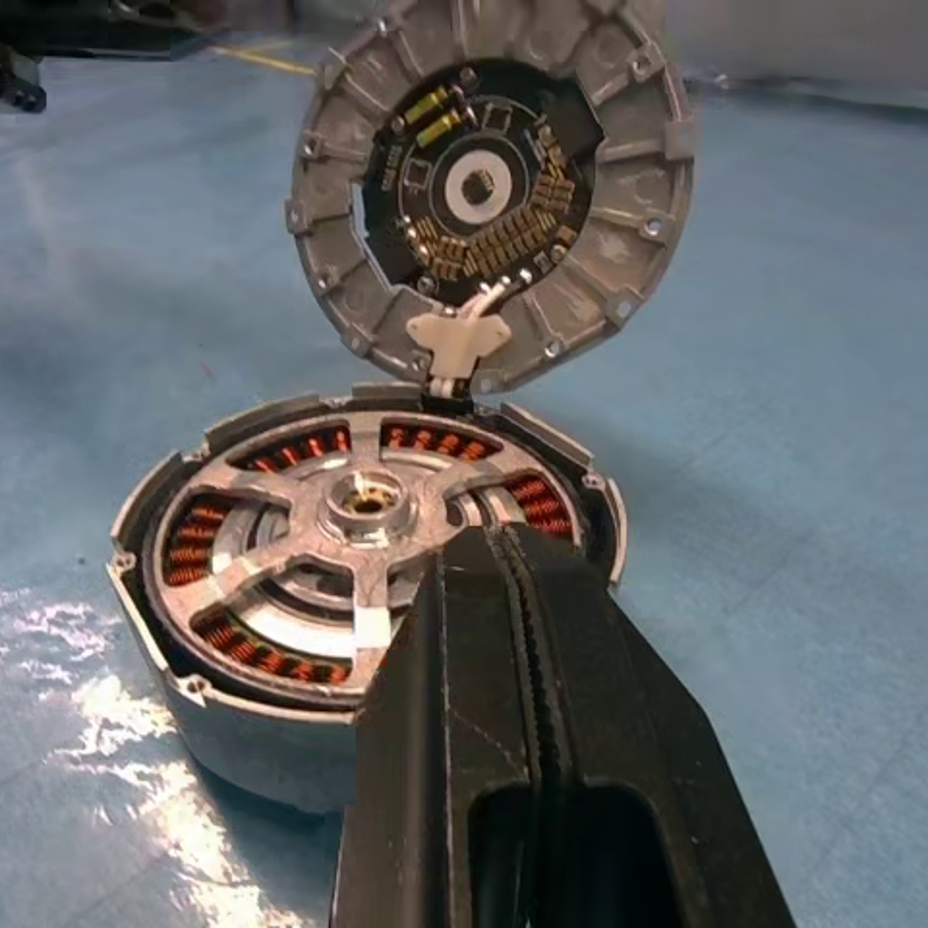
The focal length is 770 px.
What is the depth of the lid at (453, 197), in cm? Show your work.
Real size ≈ 9.6 cm
Edge pixels: (290, 197), (689, 197)
Apparent size = 689 − 290 = 399 px
Distance = focal length × real size ÷ apparent size = 770 × 9.6 ÷ 399 = 18.5 cm
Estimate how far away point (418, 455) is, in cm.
17.4
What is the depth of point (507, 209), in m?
0.181
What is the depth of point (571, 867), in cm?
6.3
